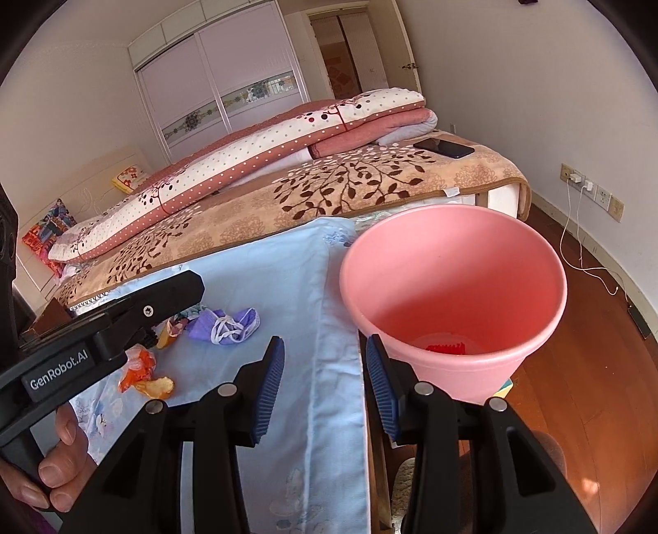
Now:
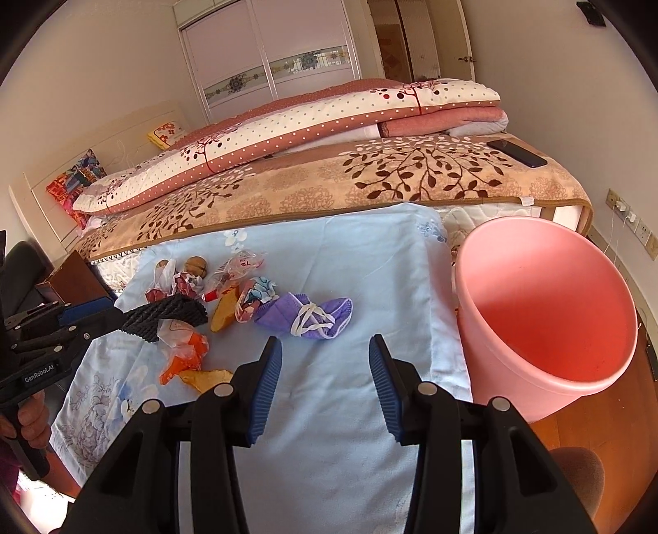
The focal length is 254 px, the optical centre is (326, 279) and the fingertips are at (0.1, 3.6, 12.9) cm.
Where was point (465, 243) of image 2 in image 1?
[360, 243]
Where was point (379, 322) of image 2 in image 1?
[282, 325]
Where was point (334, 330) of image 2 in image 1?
[241, 335]
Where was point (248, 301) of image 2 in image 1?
[178, 319]
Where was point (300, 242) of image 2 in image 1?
[228, 268]
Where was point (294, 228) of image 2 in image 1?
[225, 255]
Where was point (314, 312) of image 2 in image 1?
[226, 322]
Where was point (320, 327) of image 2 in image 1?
[230, 334]
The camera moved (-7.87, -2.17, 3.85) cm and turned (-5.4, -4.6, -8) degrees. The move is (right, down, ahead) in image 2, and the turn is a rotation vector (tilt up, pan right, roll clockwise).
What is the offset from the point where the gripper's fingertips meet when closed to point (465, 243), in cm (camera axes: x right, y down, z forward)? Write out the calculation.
In image 1: (360, 243)
Lens distortion: too large to triangulate
Depth by eye ~ 22.2 cm
Right of the camera ~ 13.6 cm
Down from the camera ~ -3.5 cm
From the fingertips = (right, down, depth) - fingertips = (13.6, -3.5, 22.2) - (0.1, 3.6, 12.9) = (13.5, -7.1, 9.3) cm
Between the fingers? no
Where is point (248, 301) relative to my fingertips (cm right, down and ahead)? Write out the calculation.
In image 1: (178, 319)
Lens distortion: too large to triangulate
Depth by eye ~ 22.6 cm
Right of the camera ~ -7.2 cm
Down from the camera ~ 2.1 cm
From the fingertips = (right, down, depth) - fingertips = (-7.2, 2.1, 22.6) - (0.1, 3.6, 12.9) = (-7.3, -1.5, 9.7) cm
Between the fingers? no
